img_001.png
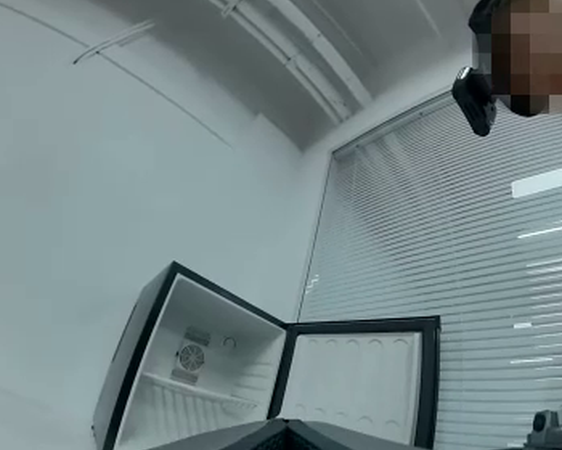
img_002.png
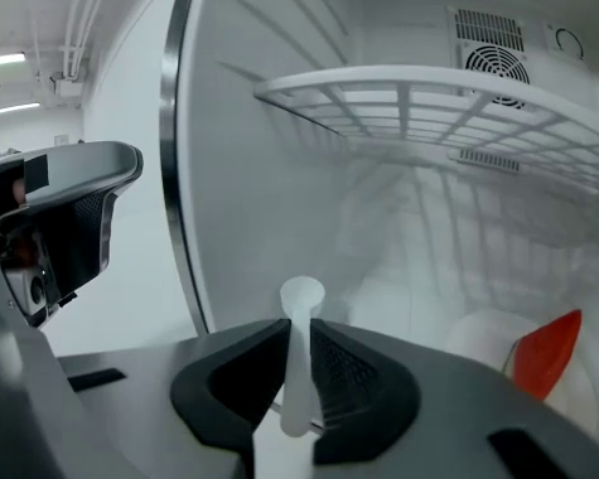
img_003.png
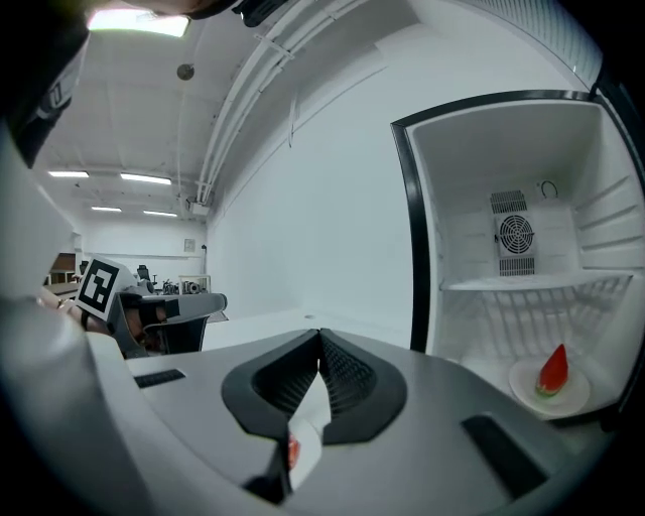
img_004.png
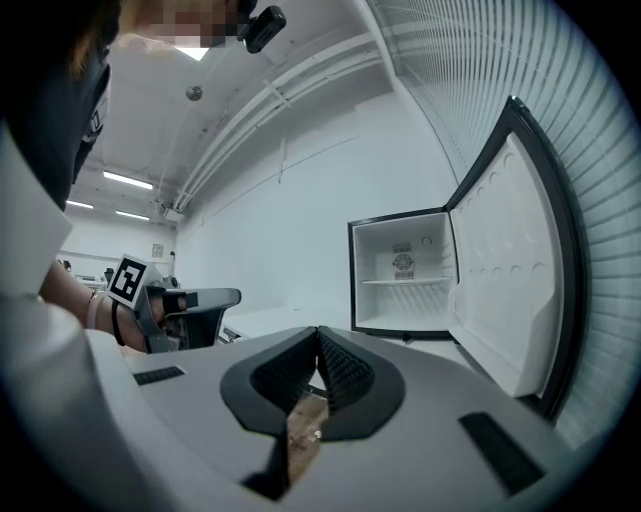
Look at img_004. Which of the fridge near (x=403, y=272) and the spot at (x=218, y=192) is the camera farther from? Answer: spot at (x=218, y=192)
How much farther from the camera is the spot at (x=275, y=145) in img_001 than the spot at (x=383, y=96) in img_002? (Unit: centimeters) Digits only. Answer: 161.2
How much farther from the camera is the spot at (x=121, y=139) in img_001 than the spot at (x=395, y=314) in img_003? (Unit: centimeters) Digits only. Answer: 46.5
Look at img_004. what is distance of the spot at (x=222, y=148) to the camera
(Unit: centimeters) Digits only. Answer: 178.4
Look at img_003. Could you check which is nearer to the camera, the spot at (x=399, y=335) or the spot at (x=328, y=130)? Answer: spot at (x=399, y=335)
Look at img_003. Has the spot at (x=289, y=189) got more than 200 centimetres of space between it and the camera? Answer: no
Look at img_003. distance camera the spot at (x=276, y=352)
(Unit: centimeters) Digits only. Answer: 7.2
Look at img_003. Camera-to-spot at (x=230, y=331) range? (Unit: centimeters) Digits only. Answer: 54.0
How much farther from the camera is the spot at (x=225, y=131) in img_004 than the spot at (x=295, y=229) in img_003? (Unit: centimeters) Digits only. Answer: 49.0
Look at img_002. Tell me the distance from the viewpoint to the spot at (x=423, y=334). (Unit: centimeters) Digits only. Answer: 14.6
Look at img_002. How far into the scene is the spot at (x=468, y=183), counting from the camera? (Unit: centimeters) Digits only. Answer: 16.9
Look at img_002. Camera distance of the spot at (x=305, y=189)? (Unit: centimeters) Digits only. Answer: 15.0
